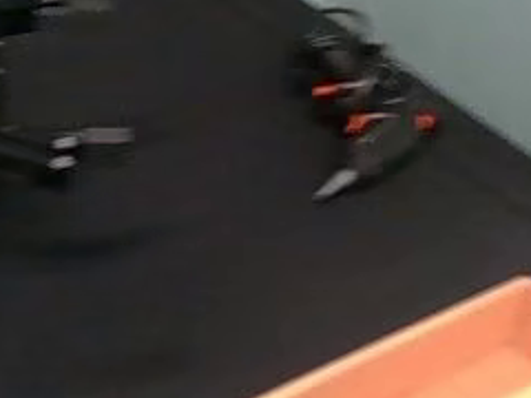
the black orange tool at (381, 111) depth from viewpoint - 52.7 centimeters
